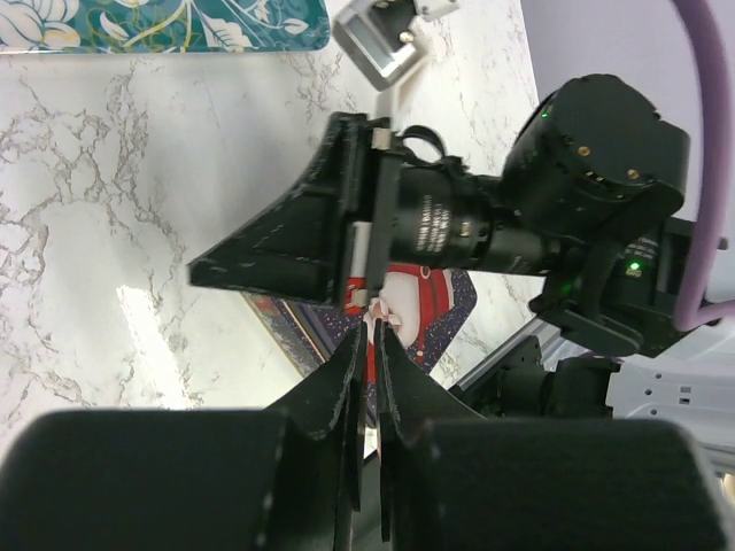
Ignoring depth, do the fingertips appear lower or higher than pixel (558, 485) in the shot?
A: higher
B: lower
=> A
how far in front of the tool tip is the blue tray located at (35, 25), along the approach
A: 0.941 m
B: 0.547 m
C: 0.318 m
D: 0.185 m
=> D
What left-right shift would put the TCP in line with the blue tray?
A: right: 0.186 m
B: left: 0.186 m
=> B
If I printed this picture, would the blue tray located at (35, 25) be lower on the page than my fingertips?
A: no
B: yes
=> A
